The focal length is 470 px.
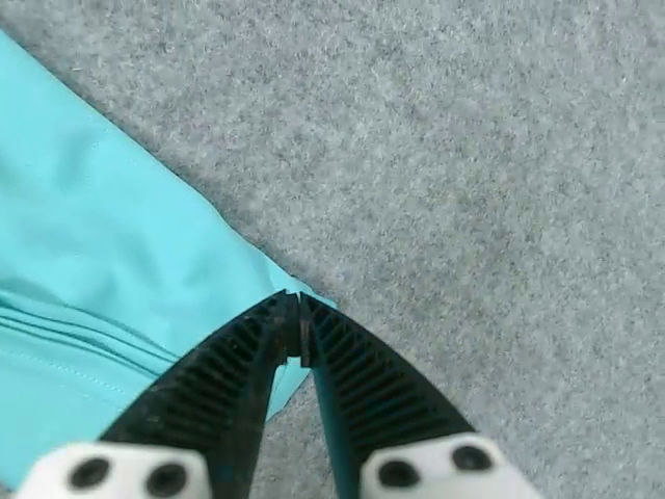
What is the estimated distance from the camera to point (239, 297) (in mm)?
211

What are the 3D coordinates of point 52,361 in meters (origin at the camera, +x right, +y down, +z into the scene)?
(-0.113, 0.048, 0.196)

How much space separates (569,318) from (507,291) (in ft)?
0.148

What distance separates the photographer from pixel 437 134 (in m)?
0.237

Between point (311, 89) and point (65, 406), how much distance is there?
17.5cm

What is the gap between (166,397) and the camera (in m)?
0.092

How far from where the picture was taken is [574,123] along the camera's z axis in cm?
25.6

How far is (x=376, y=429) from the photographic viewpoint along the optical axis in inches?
3.44

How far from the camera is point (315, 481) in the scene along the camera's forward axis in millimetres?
232

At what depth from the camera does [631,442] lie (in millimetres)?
289

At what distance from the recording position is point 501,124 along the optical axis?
24.5 centimetres

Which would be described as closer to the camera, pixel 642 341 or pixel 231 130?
pixel 231 130

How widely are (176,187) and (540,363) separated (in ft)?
0.702

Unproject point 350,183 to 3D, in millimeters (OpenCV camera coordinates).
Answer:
(12, -29, 227)

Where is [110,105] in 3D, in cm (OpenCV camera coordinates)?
(-9.0, -5.7, 19.7)

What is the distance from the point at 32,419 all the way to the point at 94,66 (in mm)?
148

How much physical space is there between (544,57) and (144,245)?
0.723ft

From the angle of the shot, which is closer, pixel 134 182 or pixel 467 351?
pixel 134 182

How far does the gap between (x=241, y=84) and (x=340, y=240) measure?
8.4 cm

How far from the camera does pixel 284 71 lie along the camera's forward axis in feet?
0.702

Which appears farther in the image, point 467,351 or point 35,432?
point 467,351
